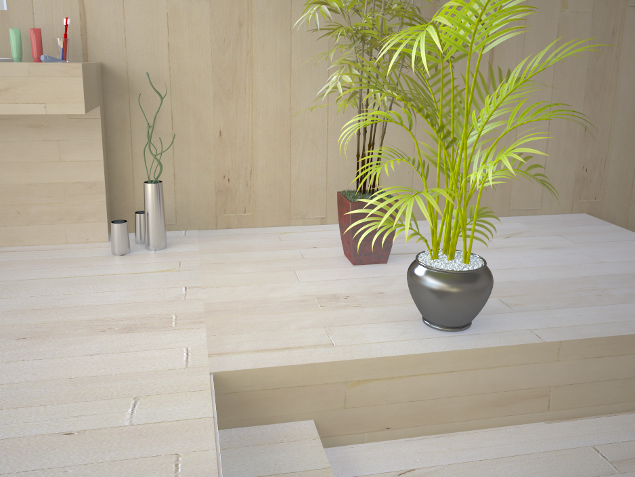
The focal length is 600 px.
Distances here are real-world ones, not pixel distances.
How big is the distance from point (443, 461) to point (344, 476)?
28 centimetres

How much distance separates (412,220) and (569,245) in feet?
2.46

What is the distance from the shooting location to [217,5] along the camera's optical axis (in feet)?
8.45

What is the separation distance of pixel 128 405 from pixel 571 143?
2.63 meters

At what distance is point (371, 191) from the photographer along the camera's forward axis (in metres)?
2.35

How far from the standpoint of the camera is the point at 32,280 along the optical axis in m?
2.18

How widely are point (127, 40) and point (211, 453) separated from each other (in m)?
1.92

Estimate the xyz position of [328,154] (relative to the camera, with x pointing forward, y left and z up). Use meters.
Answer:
(2.88, -0.05, 0.41)

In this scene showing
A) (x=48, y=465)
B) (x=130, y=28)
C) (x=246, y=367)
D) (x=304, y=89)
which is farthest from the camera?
(x=304, y=89)

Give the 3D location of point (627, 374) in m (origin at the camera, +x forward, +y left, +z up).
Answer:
(1.89, -0.95, -0.41)

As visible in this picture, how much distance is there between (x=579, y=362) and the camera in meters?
1.83

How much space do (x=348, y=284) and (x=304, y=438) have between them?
27.9 inches

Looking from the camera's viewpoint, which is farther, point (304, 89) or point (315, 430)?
point (304, 89)

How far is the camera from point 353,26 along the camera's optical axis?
2.25 m

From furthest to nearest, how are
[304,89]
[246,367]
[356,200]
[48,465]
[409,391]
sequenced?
[304,89], [356,200], [409,391], [246,367], [48,465]

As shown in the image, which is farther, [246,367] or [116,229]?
[116,229]

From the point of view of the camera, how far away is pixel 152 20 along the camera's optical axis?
2.54 meters

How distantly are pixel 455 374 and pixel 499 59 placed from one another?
5.93ft

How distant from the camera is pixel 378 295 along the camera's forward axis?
2.11 meters

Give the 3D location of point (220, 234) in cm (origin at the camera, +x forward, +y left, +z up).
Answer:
(278, 45, 2)

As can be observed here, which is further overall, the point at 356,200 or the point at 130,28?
the point at 130,28

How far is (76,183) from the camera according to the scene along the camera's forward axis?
2541mm

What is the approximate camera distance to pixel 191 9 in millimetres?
2559
